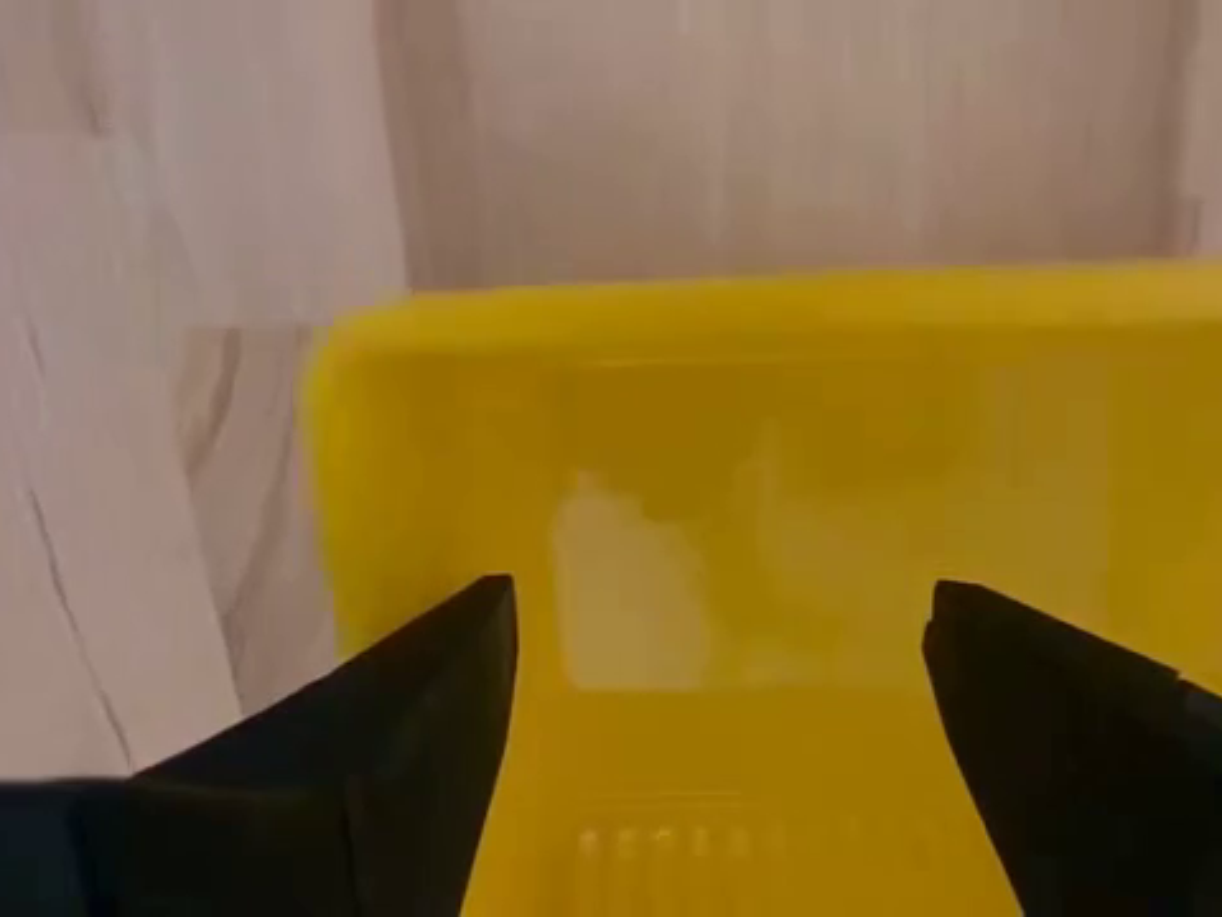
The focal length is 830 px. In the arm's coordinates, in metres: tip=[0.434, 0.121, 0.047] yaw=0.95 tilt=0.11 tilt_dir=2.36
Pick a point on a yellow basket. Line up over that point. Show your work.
Yellow basket: pixel (1154, 447)
Going straight down, the gripper lands at: (708, 500)
Error right in the image ≈ 0.084 m
Error up in the image ≈ 0.011 m
Image right, in the arm's axes = (cos(yaw), sin(yaw)) = (cos(0.95), sin(0.95)) = (0.582, 0.813)
Image up, in the arm's axes = (-sin(yaw), cos(yaw)) = (-0.813, 0.582)
Move = error right × image right + error up × image up = 0.084 × (0.582, 0.813) + 0.011 × (-0.813, 0.582) = (0.040, 0.075) m
Target = tip + move = (0.434, 0.121) + (0.040, 0.075) = (0.474, 0.196) m
Length of the move = √(0.040² + 0.075²) = 0.085 m
Already lined up (within 0.02 m)? 0.085 ≥ 0.02, so no
